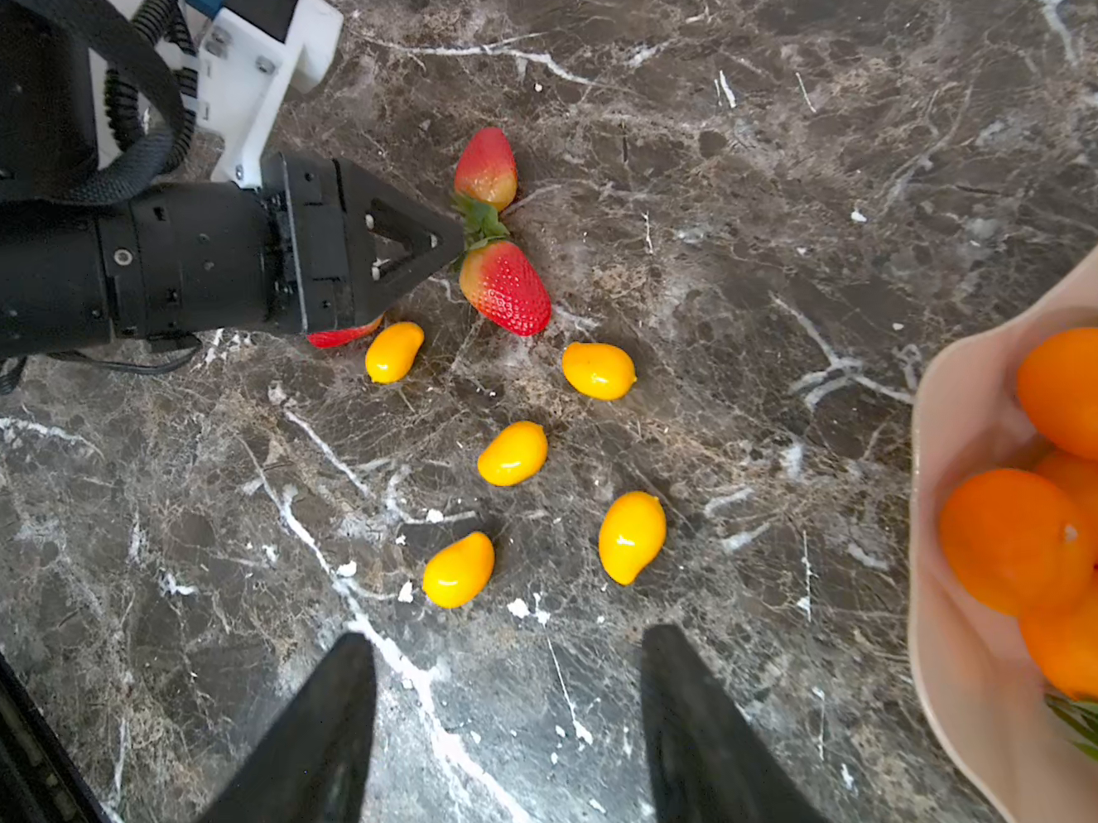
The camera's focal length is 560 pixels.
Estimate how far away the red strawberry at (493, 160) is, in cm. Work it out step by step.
Real span ≈ 4.5 cm
Edges: (477, 200), (505, 135)
Span in pixels = √((505 − 477)² + (200 − 135)²) = 71 px
Depth = focal length × real span / span in pixels = 560 × 4.5 / 71 = 35.5 cm
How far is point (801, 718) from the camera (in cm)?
23.1
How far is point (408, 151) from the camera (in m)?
0.394
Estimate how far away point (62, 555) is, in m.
0.382
